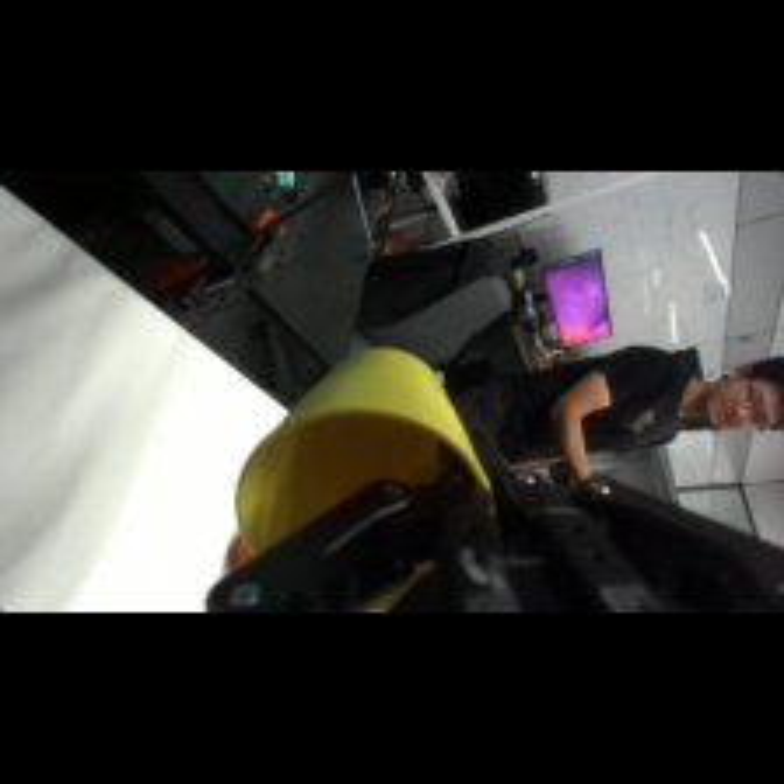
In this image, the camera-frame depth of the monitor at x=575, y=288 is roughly 2478 millimetres.
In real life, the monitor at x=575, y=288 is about 490 millimetres long.
